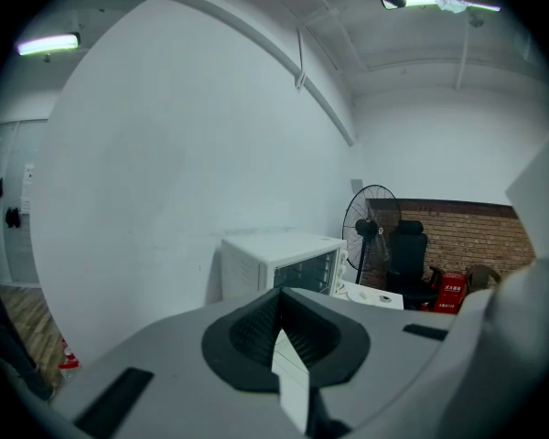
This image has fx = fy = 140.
estimated depth of the oven seen at (279, 262): 0.281 m.
depth of pixel (360, 240): 1.199 m.
pixel (260, 210) camera range: 0.597 m.
distant one of pixel (162, 133), pixel (390, 165): Pixel (390, 165).
